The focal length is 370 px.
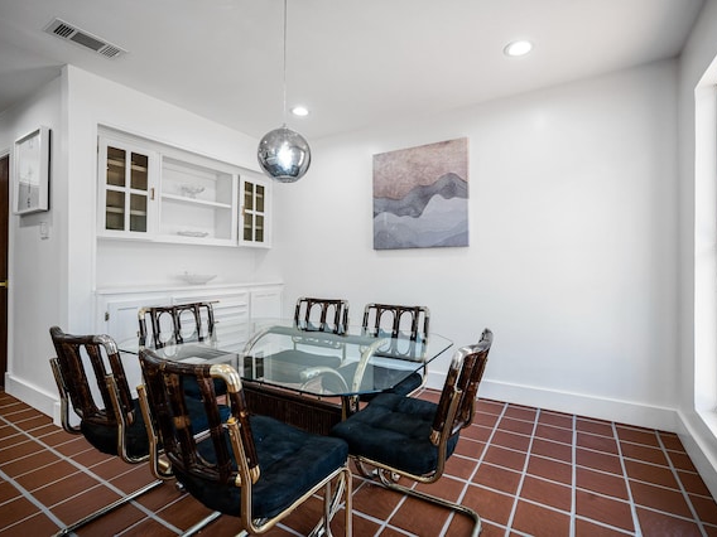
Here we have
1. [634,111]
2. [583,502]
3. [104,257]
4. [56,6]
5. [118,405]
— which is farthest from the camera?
[104,257]

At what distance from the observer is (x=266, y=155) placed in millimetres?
2192

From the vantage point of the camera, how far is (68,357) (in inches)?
58.9

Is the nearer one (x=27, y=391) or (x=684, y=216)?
(x=684, y=216)

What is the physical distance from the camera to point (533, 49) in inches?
97.8

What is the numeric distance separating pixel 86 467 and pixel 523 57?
3.79 m

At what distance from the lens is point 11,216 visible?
3.41 m

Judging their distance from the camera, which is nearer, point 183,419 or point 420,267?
point 183,419

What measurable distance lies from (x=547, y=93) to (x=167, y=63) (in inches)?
116

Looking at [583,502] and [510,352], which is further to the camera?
[510,352]

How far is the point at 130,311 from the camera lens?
3.05m

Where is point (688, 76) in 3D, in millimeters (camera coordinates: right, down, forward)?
(2081, -1212, 2295)

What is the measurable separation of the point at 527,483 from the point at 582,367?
1.29m

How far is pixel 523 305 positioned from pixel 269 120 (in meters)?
2.99

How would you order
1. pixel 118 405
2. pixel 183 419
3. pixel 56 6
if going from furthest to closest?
pixel 56 6 > pixel 118 405 > pixel 183 419

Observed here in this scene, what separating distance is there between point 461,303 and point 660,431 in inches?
65.6

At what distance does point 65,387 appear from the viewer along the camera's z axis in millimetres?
1632

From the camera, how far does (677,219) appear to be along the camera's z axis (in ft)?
8.35

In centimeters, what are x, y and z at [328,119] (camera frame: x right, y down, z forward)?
(-29, -149, 373)

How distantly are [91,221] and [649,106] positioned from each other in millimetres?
4227

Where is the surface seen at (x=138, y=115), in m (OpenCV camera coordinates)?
(-1.86, -1.30, 3.22)

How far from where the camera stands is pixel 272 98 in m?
3.30

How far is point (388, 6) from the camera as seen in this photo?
2103 mm
